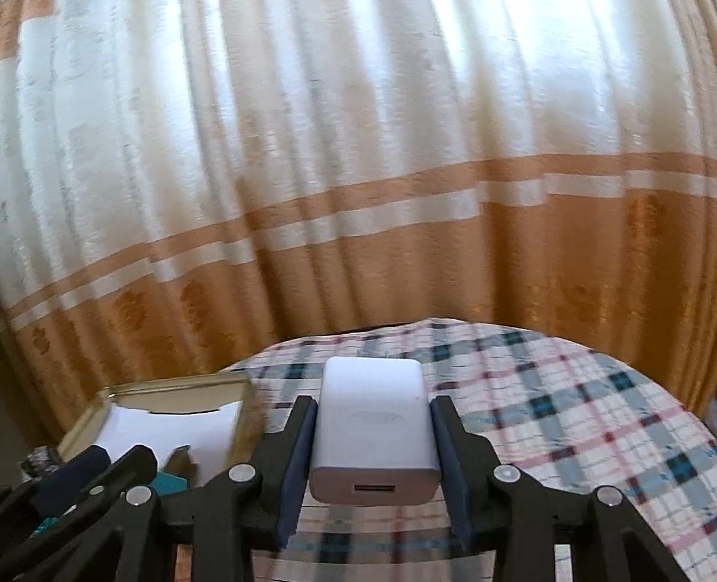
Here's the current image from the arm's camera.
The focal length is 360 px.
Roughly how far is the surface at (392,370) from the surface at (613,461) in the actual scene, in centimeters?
Close to 19.9 centimeters.
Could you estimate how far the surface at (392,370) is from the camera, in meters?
Close to 0.125 meters.
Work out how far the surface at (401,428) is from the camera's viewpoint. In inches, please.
Close to 4.0 inches.
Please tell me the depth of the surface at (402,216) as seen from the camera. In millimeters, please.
The depth is 447 millimeters.
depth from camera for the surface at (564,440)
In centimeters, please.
21.9 centimeters.
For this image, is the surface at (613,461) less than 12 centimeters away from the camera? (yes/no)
no
